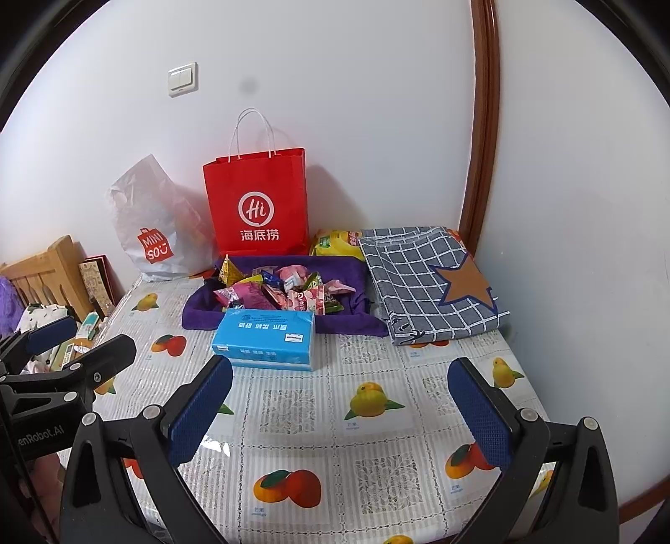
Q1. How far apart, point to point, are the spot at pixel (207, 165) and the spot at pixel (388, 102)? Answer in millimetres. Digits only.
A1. 458

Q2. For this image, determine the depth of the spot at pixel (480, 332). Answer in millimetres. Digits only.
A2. 440

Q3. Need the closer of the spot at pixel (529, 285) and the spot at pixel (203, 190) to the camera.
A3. spot at pixel (529, 285)

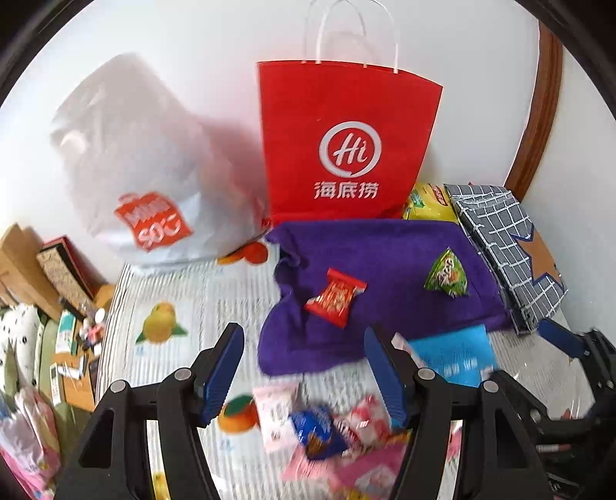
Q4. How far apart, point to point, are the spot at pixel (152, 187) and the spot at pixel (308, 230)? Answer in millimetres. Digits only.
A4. 235

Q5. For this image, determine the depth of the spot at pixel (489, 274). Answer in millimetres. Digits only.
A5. 297

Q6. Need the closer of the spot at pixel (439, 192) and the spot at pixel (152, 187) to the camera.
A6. spot at pixel (152, 187)

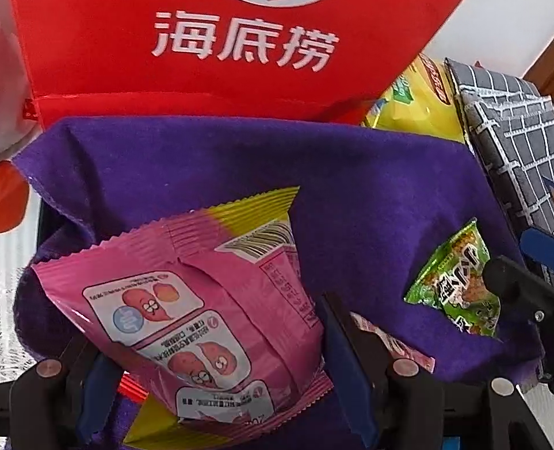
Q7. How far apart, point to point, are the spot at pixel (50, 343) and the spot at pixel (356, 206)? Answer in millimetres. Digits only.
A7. 207

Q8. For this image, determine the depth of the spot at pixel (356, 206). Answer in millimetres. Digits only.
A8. 248

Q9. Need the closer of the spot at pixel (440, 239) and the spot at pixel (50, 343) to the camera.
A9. spot at pixel (50, 343)

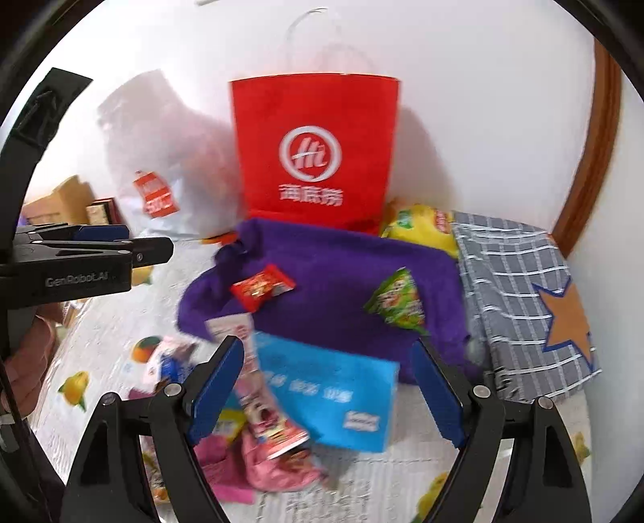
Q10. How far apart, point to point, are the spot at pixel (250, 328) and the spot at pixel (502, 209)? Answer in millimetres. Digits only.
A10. 534

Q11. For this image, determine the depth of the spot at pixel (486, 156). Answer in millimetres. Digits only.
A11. 369

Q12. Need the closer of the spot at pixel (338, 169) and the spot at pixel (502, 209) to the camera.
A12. spot at pixel (338, 169)

